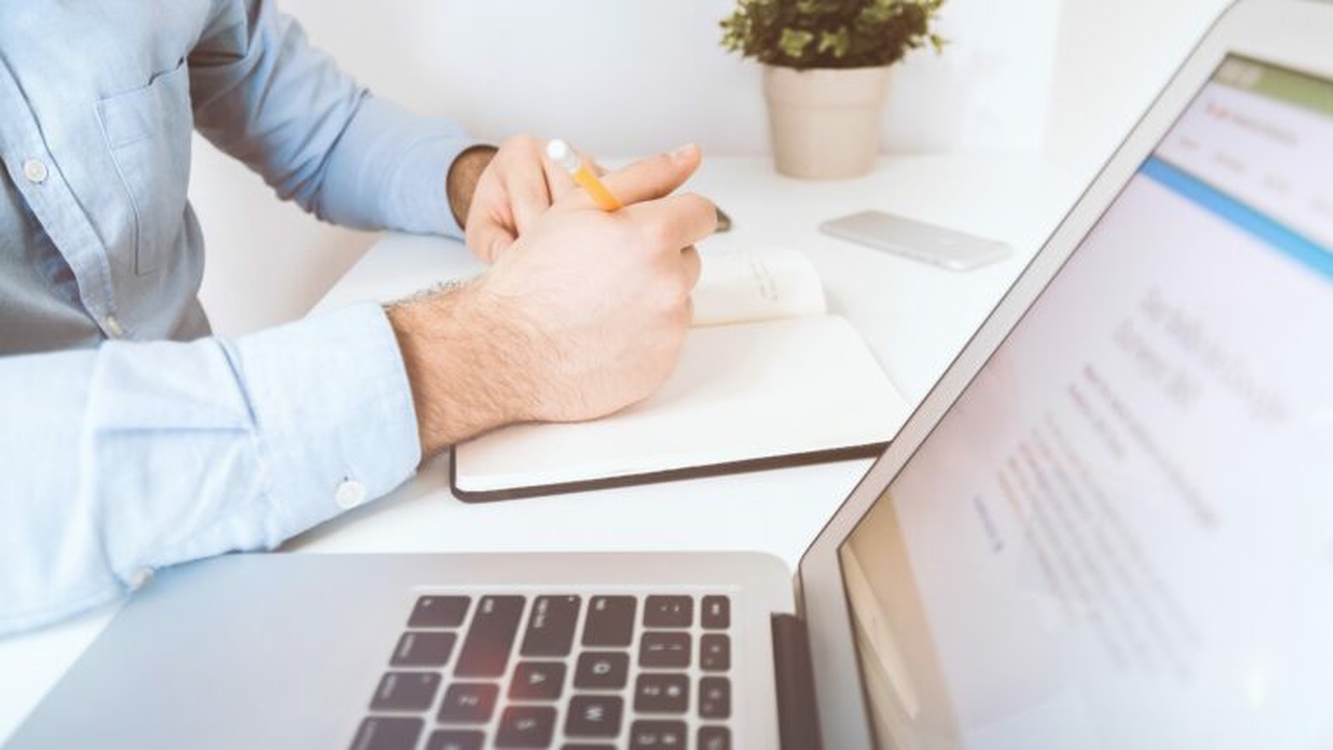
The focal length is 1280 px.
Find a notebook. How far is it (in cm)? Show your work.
Position in the image: (715, 396)
Edges: (455, 490), (865, 344)
Apparent size = √((865 − 455)² + (490 − 344)²) = 435 px
Physical size ≈ 19.5 cm
Depth = focal length × physical size ÷ apparent size = 1280 × 19.5 ÷ 435 = 57.4 cm
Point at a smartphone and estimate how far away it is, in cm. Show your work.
Position in the image: (917, 240)
Edges: (820, 224), (1005, 256)
Apparent size = √((1005 − 820)² + (256 − 224)²) = 188 px
Physical size ≈ 11.8 cm
Depth = focal length × physical size ÷ apparent size = 1280 × 11.8 ÷ 188 = 80.3 cm
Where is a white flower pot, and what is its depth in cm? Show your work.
Position in the image: (825, 120)
Edges: (769, 124), (879, 115)
Apparent size = √((879 − 769)² + (124 − 115)²) = 110 px
Physical size ≈ 8.2 cm
Depth = focal length × physical size ÷ apparent size = 1280 × 8.2 ÷ 110 = 95.4 cm
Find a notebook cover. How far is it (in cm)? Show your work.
Position in the image: (665, 474)
Edges: (453, 495), (887, 447)
Apparent size = √((887 − 453)² + (495 − 447)²) = 437 px
Physical size ≈ 18.7 cm
Depth = focal length × physical size ÷ apparent size = 1280 × 18.7 ÷ 437 = 54.8 cm
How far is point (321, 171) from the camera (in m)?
0.923
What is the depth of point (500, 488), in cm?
53.5
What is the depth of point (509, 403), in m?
0.563
